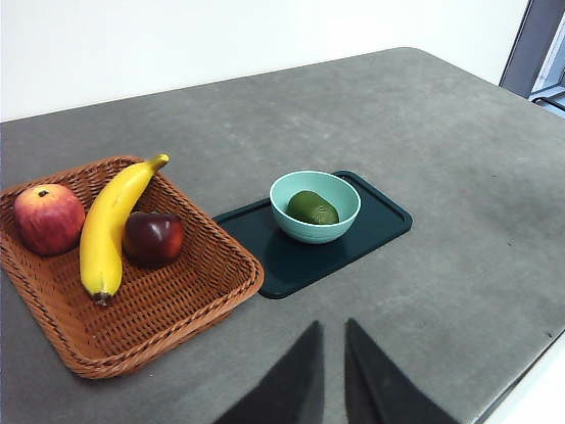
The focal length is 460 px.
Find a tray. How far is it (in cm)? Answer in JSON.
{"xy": [368, 226], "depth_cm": 67.4}
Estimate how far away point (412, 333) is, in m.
0.536
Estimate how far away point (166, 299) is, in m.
0.507
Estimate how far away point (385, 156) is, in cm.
83.7
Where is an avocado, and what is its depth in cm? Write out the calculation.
Pixel: (312, 208)
Opposite edges: (290, 201), (338, 217)
Apparent size = √((338 - 290)² + (217 - 201)²) = 51 px
Physical size ≈ 7.0 cm
Distance from the camera = focal length · physical size / apparent size = 460 · 7.0 / 51 = 63.1 cm
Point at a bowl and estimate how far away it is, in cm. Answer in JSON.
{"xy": [290, 187], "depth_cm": 64.8}
